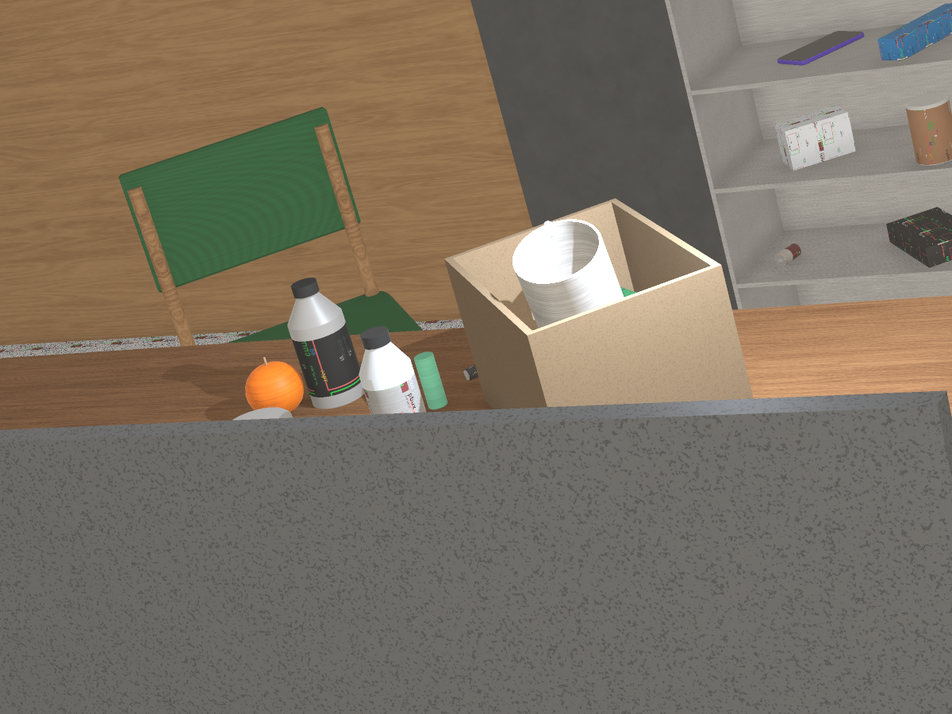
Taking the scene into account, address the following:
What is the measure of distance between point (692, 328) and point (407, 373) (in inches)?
13.25

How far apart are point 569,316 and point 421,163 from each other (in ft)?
10.090

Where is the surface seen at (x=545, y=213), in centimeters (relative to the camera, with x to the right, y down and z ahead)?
(15.9, -32.8, 464.7)

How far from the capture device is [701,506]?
123.4 centimetres

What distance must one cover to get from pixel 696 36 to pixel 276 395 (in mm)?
1623

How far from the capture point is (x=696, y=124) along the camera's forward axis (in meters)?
3.668

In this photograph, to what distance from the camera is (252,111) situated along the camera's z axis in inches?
203.97

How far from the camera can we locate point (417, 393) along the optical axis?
2135mm

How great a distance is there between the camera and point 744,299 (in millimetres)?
3805

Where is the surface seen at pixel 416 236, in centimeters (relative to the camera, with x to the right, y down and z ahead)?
(-14.9, -30.5, 511.2)

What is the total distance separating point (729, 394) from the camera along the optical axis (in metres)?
1.967

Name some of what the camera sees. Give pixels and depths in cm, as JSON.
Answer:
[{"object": "cylinder", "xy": [431, 380], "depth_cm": 222.8}]

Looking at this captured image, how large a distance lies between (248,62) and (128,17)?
0.368 m

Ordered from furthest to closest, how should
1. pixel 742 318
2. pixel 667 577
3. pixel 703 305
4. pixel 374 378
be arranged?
1. pixel 742 318
2. pixel 374 378
3. pixel 703 305
4. pixel 667 577

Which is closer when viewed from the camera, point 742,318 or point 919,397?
point 919,397

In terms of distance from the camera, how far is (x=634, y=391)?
1.938 metres

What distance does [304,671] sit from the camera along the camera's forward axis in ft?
4.774

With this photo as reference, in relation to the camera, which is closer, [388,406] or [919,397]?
[919,397]
